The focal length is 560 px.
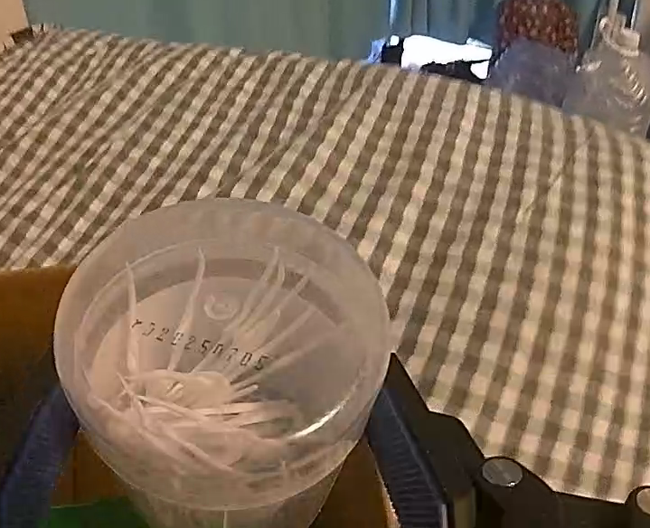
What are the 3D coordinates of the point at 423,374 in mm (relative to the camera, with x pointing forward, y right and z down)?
(275, 50, 56)

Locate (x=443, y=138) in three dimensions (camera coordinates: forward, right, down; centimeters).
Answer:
(37.8, 8.5, -8.5)

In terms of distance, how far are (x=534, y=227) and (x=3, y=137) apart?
16.09 inches

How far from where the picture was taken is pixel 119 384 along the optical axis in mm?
81

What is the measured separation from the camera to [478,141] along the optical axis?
0.376 meters

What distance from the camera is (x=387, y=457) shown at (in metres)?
0.098

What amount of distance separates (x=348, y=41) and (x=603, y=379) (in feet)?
4.982

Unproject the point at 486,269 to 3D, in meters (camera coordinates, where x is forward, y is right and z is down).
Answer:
(0.309, 0.092, 0.004)

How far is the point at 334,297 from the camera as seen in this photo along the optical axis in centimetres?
10.5

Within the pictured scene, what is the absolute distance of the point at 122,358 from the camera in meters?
0.085

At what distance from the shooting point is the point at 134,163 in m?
0.383

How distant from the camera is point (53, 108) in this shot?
429 mm

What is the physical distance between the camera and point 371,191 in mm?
350

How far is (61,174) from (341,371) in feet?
1.147

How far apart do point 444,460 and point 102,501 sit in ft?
0.416

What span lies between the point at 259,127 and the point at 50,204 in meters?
0.165

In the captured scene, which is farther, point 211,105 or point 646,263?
point 211,105

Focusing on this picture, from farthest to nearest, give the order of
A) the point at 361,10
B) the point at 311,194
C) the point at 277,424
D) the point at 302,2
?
the point at 361,10 > the point at 302,2 > the point at 311,194 > the point at 277,424

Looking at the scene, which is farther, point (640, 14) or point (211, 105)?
point (640, 14)

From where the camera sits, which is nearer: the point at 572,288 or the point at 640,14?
the point at 572,288

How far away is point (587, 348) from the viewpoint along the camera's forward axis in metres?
0.274

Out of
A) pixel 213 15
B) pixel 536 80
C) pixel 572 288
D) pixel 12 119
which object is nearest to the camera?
pixel 572 288

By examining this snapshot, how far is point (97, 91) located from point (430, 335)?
1.161 ft
